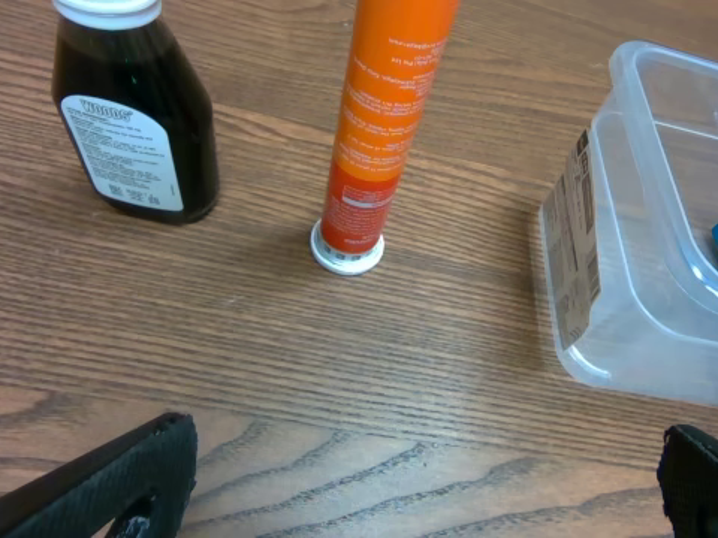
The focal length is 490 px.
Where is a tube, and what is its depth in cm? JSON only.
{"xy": [403, 27], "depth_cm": 12.8}
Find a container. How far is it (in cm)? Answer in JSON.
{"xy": [715, 139], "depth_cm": 24.3}
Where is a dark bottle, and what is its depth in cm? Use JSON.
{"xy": [130, 97], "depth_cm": 15.7}
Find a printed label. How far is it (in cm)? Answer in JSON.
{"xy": [569, 203], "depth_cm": 22.8}
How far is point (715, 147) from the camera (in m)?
0.249
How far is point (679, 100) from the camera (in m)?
0.223
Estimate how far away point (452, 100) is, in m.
0.314
